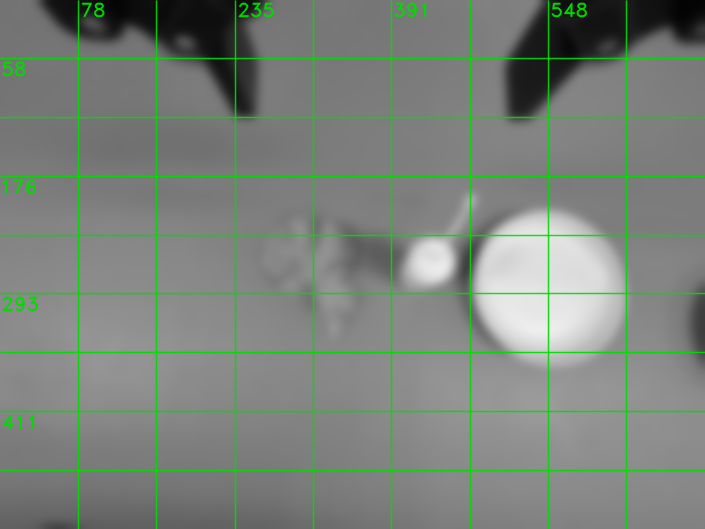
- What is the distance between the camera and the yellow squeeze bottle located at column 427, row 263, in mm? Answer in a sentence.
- The z-distance from the camera to the yellow squeeze bottle located at column 427, row 263 is 421 mm.
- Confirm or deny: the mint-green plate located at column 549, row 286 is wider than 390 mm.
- No
